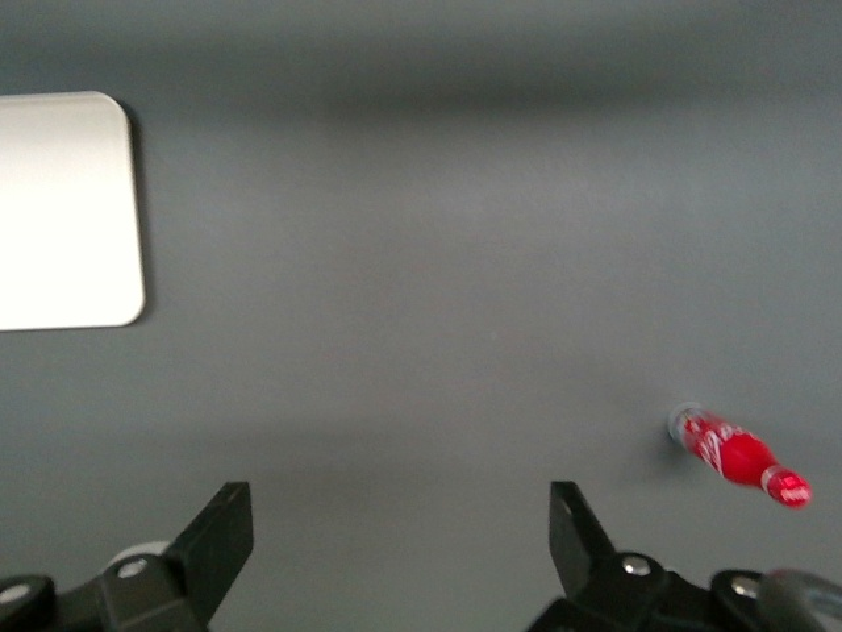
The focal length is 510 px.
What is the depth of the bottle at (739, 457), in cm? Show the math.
True size ≈ 4.9 cm
Opposite edges: (725, 476), (755, 436)
Size in pixels = √((755 - 725)² + (476 - 436)²) = 50 px
Distance = focal length × true size / size in pixels = 510 × 4.9 / 50 = 50.0 cm
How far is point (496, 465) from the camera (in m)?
0.60
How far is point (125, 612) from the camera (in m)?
0.09
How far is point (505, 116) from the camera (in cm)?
57.4
